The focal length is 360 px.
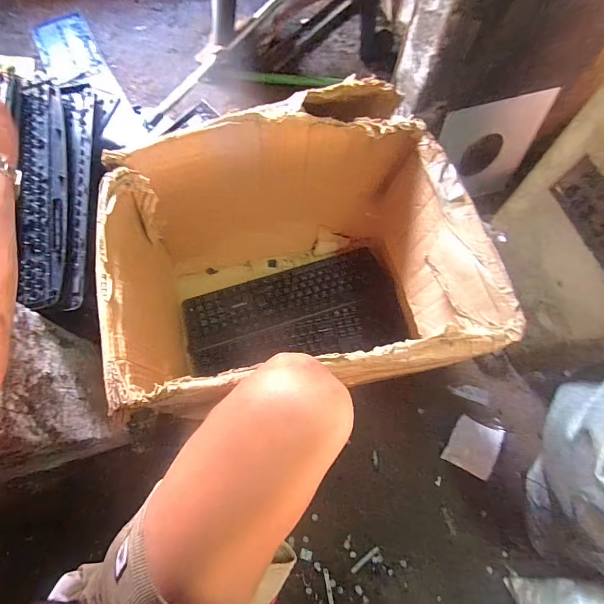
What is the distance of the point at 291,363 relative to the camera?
32.5 cm

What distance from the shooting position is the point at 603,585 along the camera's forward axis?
58.3 centimetres

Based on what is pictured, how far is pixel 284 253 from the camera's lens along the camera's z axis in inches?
33.02

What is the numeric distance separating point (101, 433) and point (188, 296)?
1.031 feet

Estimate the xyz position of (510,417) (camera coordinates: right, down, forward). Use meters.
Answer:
(0.400, 0.227, 0.740)

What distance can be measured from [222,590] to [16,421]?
29.9 cm

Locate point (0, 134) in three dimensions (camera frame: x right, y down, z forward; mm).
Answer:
(-318, -175, 364)

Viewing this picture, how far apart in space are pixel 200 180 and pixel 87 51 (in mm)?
723

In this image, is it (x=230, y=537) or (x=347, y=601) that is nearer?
(x=230, y=537)

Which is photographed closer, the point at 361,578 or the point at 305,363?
the point at 305,363

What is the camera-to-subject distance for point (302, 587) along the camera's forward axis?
0.644 meters

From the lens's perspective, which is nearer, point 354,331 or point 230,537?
point 230,537

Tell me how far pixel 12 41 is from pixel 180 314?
3.346 feet

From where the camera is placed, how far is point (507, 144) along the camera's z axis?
2.801 feet

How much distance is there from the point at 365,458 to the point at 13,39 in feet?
4.856

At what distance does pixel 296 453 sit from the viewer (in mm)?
294

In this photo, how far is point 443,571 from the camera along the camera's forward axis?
66.9 cm

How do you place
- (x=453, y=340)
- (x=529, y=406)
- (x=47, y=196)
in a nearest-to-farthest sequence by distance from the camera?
(x=453, y=340) < (x=47, y=196) < (x=529, y=406)

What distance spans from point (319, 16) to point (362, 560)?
131.3 cm

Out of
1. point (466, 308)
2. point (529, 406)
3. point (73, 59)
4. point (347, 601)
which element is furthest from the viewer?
point (73, 59)

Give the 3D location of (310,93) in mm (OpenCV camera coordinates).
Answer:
(8, -290, 527)

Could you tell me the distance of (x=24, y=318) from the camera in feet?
1.579

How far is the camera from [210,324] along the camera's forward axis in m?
0.719
